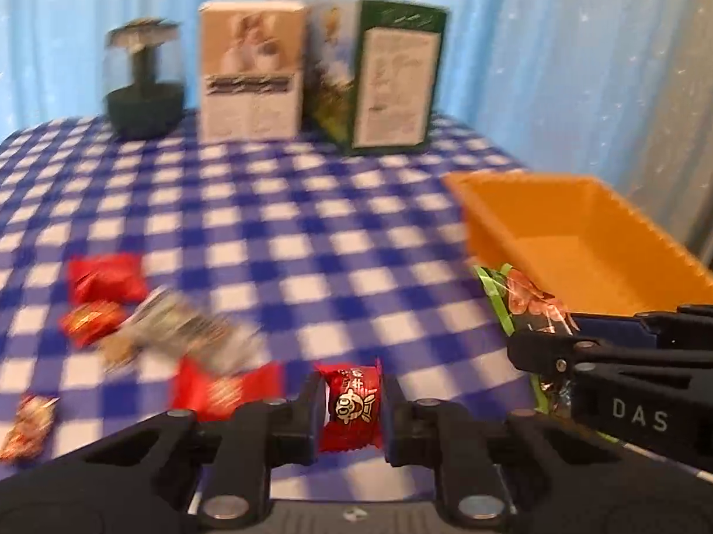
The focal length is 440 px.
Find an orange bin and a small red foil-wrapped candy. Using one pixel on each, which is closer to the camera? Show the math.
Orange bin: pixel (574, 237), depth: about 45.5 cm
Small red foil-wrapped candy: pixel (351, 427), depth: about 13.7 cm
Depths: 13.7 < 45.5
Answer: small red foil-wrapped candy
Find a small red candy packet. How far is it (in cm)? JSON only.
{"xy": [114, 277], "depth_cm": 28.5}
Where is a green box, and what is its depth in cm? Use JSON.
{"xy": [373, 53], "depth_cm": 46.4}
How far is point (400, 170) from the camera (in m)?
0.51
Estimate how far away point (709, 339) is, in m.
0.14
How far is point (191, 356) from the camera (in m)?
0.24
